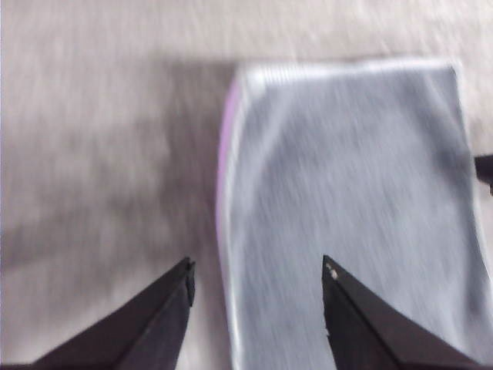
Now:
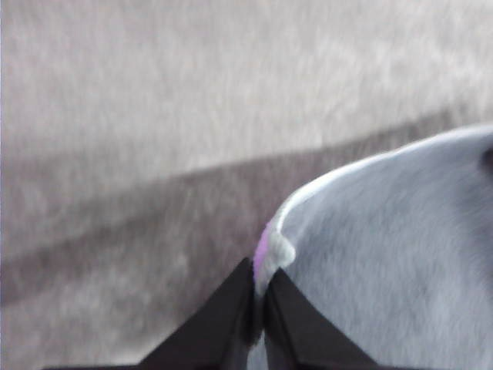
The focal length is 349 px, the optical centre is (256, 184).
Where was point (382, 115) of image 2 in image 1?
[354, 40]
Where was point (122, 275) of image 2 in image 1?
[110, 147]
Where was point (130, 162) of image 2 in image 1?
[115, 48]
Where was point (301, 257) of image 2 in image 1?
[275, 158]
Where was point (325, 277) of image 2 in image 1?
[297, 177]
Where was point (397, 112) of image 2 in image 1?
[369, 40]
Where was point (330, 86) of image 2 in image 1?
[305, 7]
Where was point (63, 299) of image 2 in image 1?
[57, 159]
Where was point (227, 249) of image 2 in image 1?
[206, 140]
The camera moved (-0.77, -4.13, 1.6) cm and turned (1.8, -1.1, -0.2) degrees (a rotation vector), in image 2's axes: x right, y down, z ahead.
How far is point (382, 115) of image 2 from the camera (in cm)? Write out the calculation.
In image 1: (354, 40)
Lens distortion: small
Corrected for the turn = (354, 40) rotated by (-1.8, 1.1, 0.2) degrees = (360, 52)
Parallax in y = 52 - 115 = -63 px
Pixels from centre = 52 - 184 = -132 px
Depth = (focal length * move down - pixels from centre * move ahead) / parallax = (349 * (-4.13) - (-132) * 1.6) / (-63) = (-1441.37 - (-211.2)) / (-63) = -1230.17 / (-63) = 19.5 cm
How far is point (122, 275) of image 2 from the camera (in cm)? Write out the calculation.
In image 1: (110, 147)
Lens distortion: small
Corrected for the turn = (110, 147) rotated by (-1.8, 1.1, 0.2) degrees = (118, 158)
Parallax in y = 158 - 275 = -117 px
Pixels from centre = 158 - 184 = -26 px
Depth = (focal length * move down - pixels from centre * move ahead) / parallax = (349 * (-4.13) - (-26) * 1.6) / (-117) = (-1441.37 - (-41.6)) / (-117) = -1399.77 / (-117) = 12.0 cm
